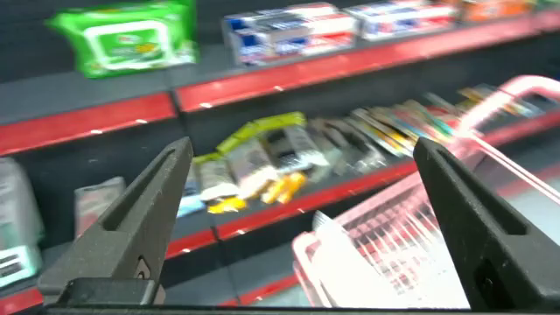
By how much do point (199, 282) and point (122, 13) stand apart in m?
0.893

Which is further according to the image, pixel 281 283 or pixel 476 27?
pixel 281 283

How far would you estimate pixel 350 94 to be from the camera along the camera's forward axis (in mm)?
979

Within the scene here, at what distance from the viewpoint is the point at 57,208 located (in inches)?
31.98

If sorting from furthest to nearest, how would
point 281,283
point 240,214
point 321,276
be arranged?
point 281,283
point 240,214
point 321,276

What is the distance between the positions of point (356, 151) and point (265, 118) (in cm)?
30.3

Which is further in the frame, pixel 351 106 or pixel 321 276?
pixel 351 106

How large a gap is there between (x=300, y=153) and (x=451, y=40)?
1.491 feet

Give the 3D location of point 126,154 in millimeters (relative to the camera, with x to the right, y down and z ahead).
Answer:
(-432, -15, 816)

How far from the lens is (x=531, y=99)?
1069 mm

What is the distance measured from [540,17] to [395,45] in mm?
455

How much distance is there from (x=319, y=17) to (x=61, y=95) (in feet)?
1.620

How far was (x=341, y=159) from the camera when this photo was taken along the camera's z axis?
0.868m

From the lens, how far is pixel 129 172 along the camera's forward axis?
0.853 m

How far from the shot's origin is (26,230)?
0.706 meters

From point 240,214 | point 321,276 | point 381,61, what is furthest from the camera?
point 240,214

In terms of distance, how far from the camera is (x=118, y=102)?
1.561 ft

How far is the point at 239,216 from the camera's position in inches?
31.55

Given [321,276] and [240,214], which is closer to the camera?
[321,276]

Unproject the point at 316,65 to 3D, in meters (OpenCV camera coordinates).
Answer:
(0.076, -0.186, 0.564)

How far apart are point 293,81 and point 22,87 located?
0.510 metres

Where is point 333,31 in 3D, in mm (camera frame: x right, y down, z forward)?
(111, -253, 565)

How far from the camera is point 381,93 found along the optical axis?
1.034m
